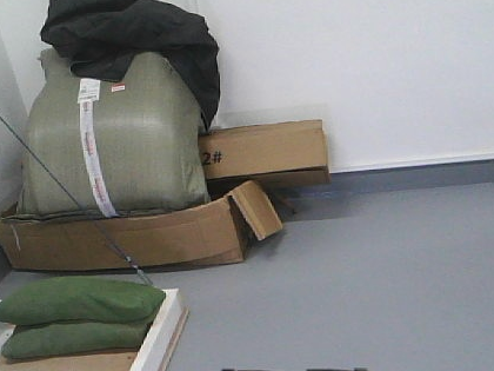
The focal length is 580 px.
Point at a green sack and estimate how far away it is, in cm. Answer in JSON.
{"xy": [60, 299], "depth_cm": 164.8}
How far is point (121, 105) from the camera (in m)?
1.960
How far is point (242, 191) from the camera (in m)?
2.094
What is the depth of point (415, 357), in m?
1.533
